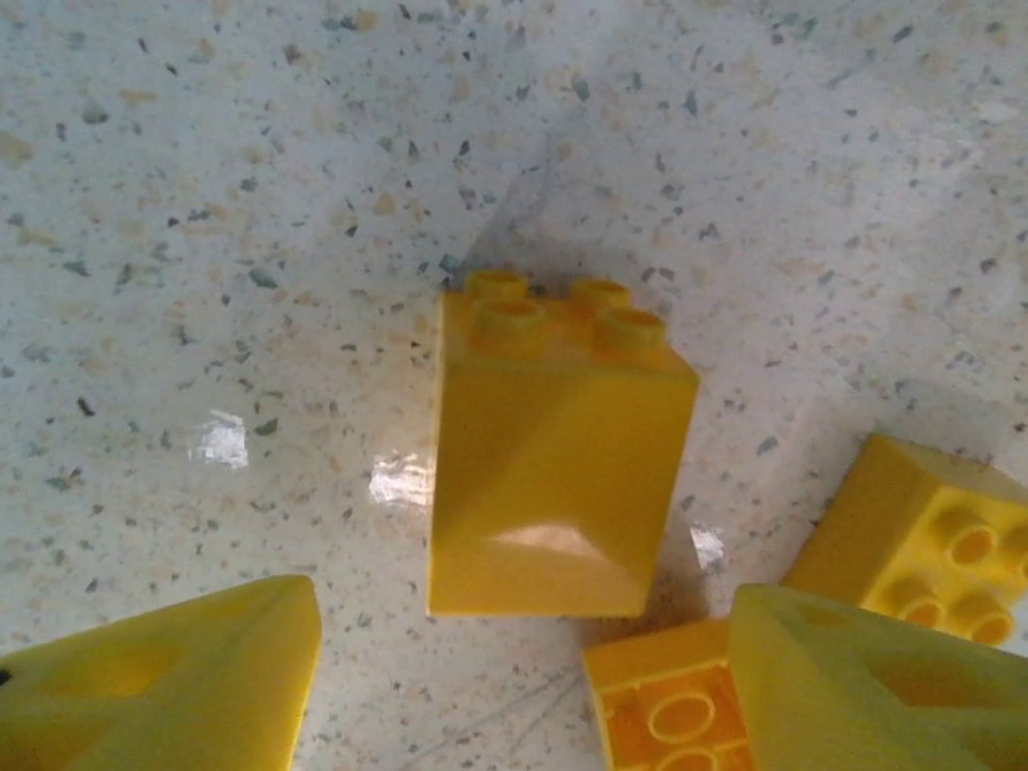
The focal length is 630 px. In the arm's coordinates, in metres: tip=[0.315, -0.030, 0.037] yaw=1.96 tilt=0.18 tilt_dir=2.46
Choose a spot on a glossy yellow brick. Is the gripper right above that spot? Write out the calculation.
Glossy yellow brick: pixel (554, 466)
Going straight down, the gripper lands at: (522, 614)
Offset right in the image ≈ 0.004 m
Offset up in the image ≈ 0.028 m
Image right, in the arm's axes = (cos(yaw), sin(yaw)) = (cos(1.96), sin(1.96)) = (-0.379, 0.925)
Image up, in the arm's axes = (-sin(yaw), cos(yaw)) = (-0.925, -0.379)
Move = offset right * image right + offset up * image up = 0.004 * (-0.379, 0.925) + 0.028 * (-0.925, -0.379) = (-0.027, -0.007) m
New position = tip + move = (0.315, -0.030) + (-0.027, -0.007) = (0.288, -0.037) m
Distance to move = sqrt((-0.027)^2 + (-0.007)^2) = 0.028 m
Lined up (within 0.02 m)? 0.028 >= 0.02, so no
